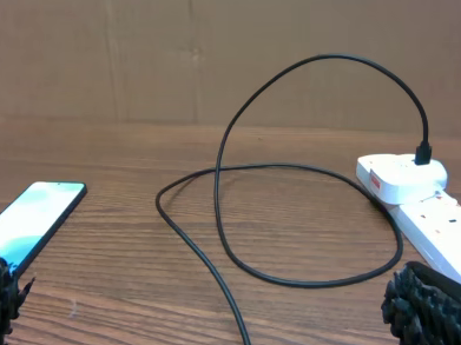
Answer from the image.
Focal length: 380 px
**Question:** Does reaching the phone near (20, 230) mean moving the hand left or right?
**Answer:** left

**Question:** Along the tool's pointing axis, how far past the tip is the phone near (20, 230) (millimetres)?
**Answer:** around 250 mm

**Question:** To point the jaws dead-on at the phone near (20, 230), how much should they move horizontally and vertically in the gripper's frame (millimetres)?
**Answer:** left by 203 mm and down by 181 mm

